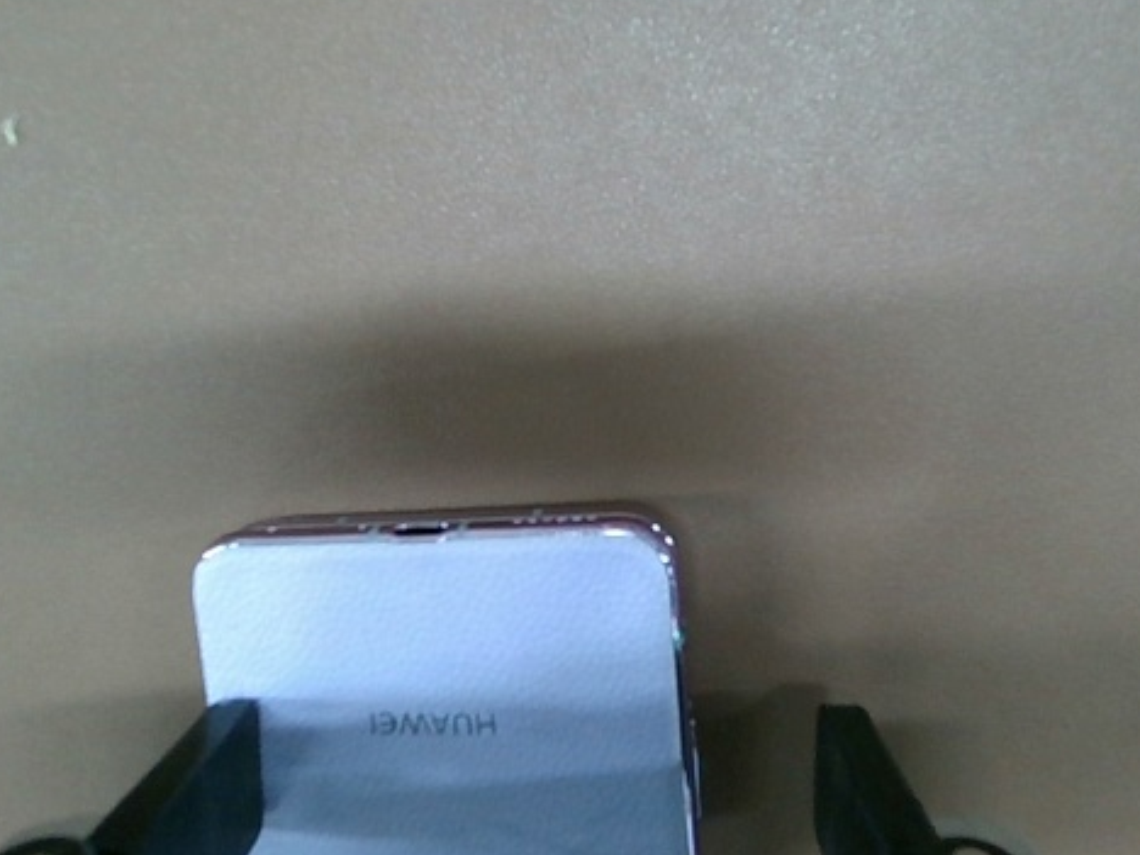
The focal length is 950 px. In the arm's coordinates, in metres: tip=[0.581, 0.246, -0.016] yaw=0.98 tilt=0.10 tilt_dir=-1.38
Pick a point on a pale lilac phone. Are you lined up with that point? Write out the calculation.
Pale lilac phone: pixel (442, 712)
Where the gripper would land: (540, 725)
Error right in the picture ≈ -0.011 m
Error up in the picture ≈ 0.014 m
Picture right, in the arm's axes = (cos(yaw), sin(yaw)) = (cos(0.98), sin(0.98)) = (0.557, 0.830)
Picture up, in the arm's axes = (-sin(yaw), cos(yaw)) = (-0.830, 0.557)
Move = error right * picture right + error up * picture up = -0.011 * (0.557, 0.830) + 0.014 * (-0.830, 0.557) = (-0.018, -0.001) m
Goal = tip + move = (0.581, 0.246) + (-0.018, -0.001) = (0.563, 0.245) m
Distance to move = sqrt((-0.018)^2 + (-0.001)^2) = 0.018 m
Lined up (within 0.02 m)? 0.018 < 0.02, so yes
